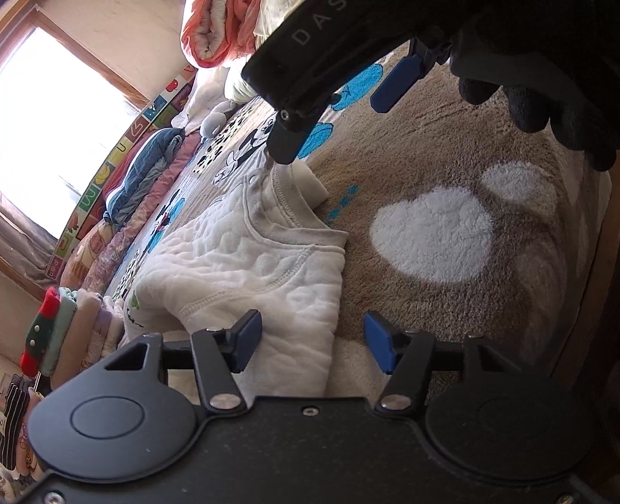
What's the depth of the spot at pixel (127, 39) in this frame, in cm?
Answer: About 115.6 centimeters.
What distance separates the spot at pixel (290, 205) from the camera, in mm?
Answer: About 212 millimeters.
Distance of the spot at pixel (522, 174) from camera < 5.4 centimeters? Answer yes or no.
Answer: No.
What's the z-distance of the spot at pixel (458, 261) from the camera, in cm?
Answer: About 13.3 centimeters.
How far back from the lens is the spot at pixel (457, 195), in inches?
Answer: About 5.9 inches.
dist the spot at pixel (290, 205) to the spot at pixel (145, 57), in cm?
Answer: About 187.3 centimeters.
